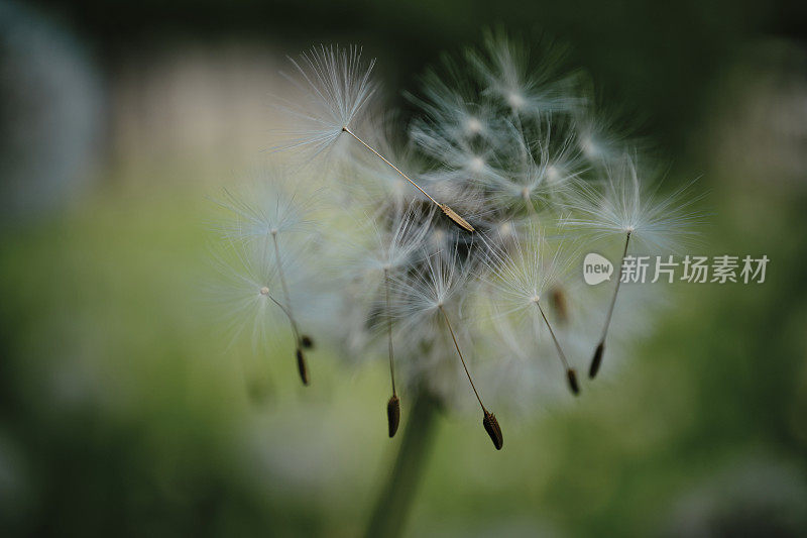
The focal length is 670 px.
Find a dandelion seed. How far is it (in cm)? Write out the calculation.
Position in the image: (632, 221)
Opposite edges: (590, 377), (635, 158)
Apparent size = √((635 - 590)² + (377 - 158)²) = 224 px
True size ≈ 1.8 cm
Distance from the camera = focal length · true size / apparent size = 670 · 1.8 / 224 = 5.4 cm
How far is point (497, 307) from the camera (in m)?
0.050
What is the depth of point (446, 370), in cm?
5.5
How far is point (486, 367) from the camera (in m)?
0.056
